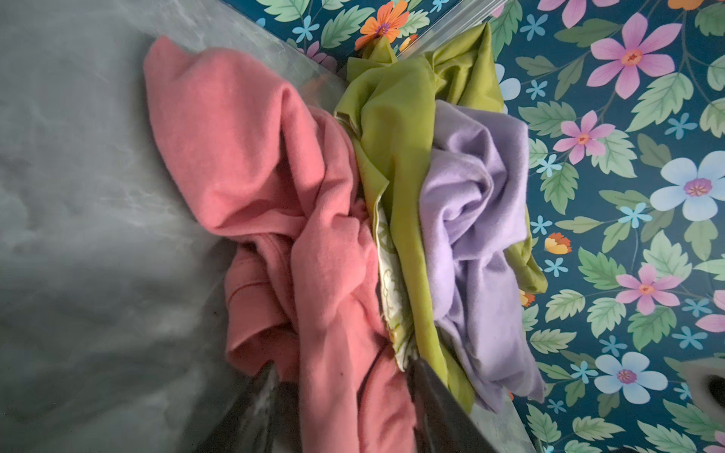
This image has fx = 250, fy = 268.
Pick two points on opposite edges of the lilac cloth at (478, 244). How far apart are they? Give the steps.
True size ≈ 21.6 cm
Edge pixels: (469, 109), (489, 408)
Size in the image = sqrt((489 - 469)^2 + (408 - 109)^2) = 300 px
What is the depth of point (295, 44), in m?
0.311
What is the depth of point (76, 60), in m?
0.098
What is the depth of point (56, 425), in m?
0.062
